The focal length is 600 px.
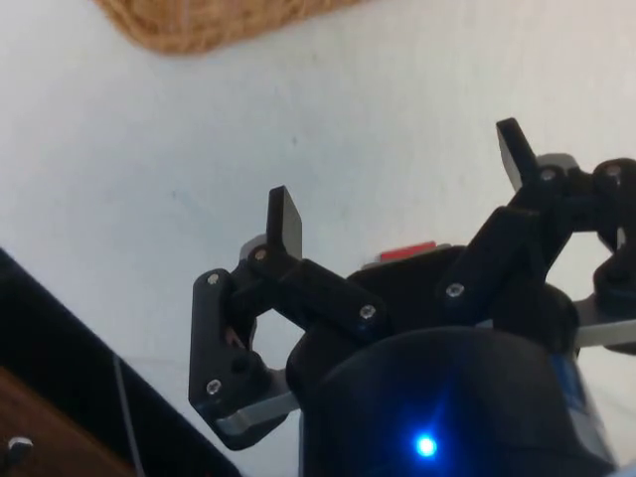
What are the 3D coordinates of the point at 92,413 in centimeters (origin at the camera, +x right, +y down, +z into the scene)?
(-33.6, 24.4, 90.2)

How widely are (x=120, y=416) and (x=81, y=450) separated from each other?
93mm

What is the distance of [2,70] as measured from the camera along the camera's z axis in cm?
40.4

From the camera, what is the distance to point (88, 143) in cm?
44.9

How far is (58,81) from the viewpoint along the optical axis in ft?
1.348

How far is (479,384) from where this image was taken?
10.8 cm

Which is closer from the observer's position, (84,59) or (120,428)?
(84,59)

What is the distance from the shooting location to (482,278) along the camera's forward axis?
0.137 metres

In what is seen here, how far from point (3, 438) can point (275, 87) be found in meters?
0.778

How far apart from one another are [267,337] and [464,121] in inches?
12.63

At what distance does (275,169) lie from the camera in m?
0.466

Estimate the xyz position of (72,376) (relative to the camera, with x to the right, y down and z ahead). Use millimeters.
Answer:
(-334, 171, 822)

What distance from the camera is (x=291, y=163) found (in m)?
0.461

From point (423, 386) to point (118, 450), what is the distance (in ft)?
3.205

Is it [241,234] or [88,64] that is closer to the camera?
[88,64]

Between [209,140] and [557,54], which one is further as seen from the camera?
[209,140]

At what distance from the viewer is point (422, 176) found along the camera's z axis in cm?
47.0
